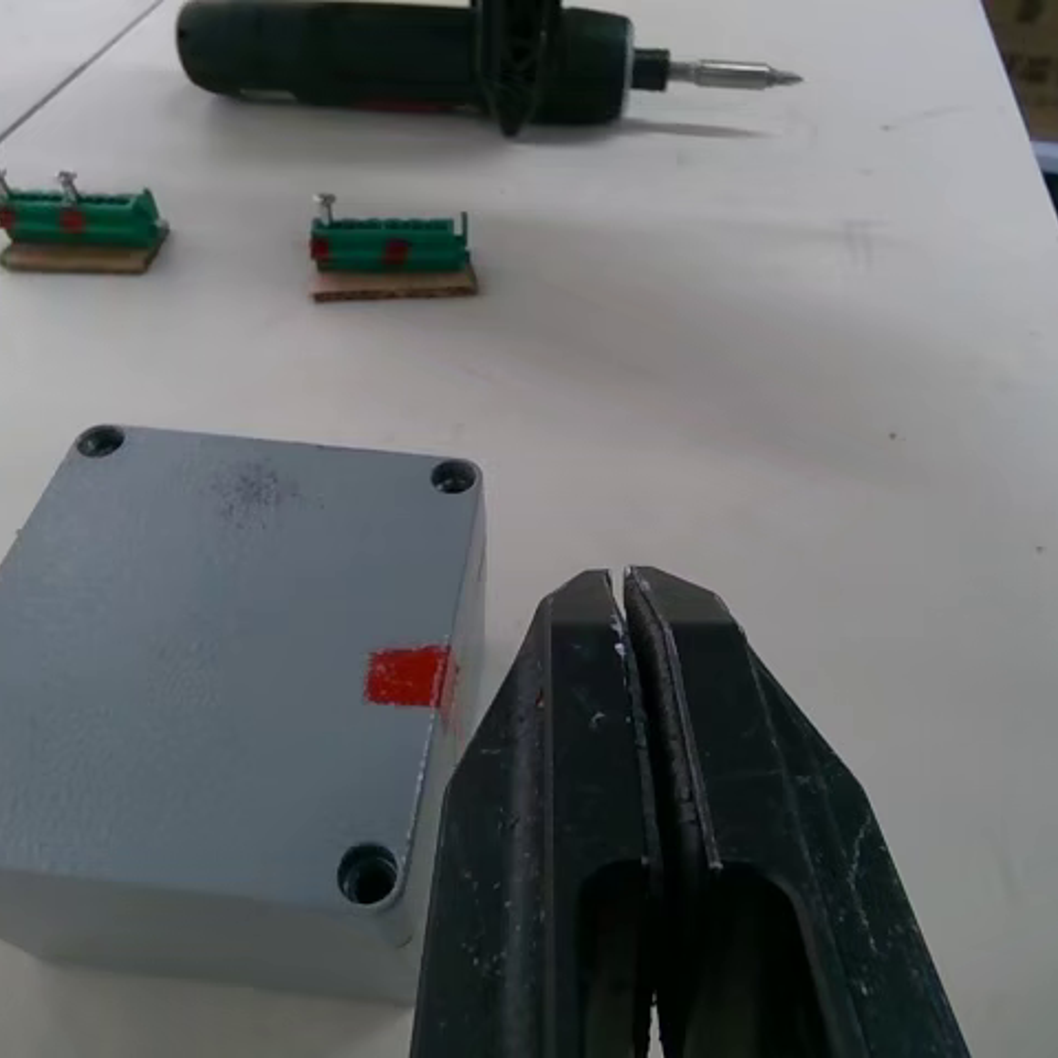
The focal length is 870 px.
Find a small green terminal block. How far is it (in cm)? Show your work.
Pixel: (62, 230)
Opposite edges: (76, 269), (78, 190)
Size in the image = sqrt((78 - 76)^2 + (269 - 190)^2) = 79 px
True size ≈ 2.4 cm
Distance = focal length * true size / size in the image = 870 * 2.4 / 79 = 26.4 cm
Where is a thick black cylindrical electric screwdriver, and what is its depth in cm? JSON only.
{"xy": [519, 60], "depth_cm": 30.4}
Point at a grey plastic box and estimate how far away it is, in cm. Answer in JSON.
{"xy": [170, 761], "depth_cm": 11.3}
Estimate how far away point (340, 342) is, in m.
0.252
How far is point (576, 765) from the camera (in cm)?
6.4
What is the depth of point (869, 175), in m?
0.332
